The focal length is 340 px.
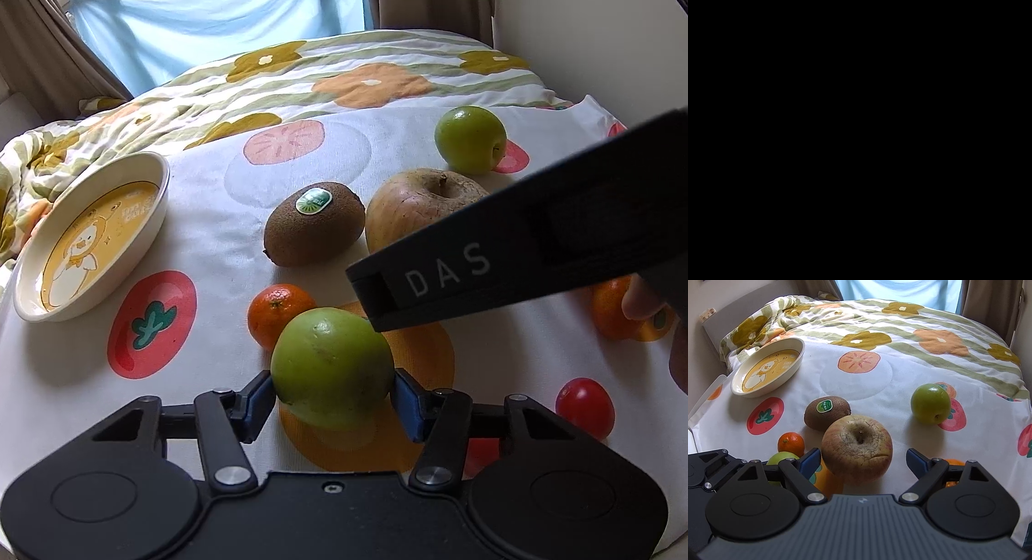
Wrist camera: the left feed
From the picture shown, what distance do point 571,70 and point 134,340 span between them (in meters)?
1.184

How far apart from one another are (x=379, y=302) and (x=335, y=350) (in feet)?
0.151

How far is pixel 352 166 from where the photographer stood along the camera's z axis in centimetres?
26.7

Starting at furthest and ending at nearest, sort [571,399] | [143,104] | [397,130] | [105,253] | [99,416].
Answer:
1. [143,104]
2. [397,130]
3. [105,253]
4. [99,416]
5. [571,399]

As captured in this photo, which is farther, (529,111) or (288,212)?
(529,111)

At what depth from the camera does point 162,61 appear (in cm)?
118.5

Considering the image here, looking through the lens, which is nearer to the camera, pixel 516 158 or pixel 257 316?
pixel 257 316

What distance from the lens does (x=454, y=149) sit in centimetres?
22.7

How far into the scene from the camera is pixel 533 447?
0.064 meters

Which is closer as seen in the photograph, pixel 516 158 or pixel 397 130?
pixel 516 158

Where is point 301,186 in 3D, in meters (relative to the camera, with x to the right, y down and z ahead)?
(-0.033, -0.073, 0.260)

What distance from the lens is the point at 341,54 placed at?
2.882 ft

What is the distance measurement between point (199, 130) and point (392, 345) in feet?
2.734

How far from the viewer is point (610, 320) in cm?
14.7

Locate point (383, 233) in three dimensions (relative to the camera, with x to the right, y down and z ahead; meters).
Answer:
(0.018, -0.022, 0.158)

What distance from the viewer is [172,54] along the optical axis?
1.171 m

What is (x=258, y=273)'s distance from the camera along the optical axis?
21.5cm

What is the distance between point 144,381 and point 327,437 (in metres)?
0.122

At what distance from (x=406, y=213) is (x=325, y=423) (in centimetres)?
9.6

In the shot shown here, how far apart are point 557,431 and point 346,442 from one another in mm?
102

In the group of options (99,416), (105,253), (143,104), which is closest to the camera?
(99,416)

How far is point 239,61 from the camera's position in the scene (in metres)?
0.983

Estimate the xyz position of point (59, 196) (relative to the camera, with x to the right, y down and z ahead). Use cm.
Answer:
(-88.8, -28.2, 76.3)
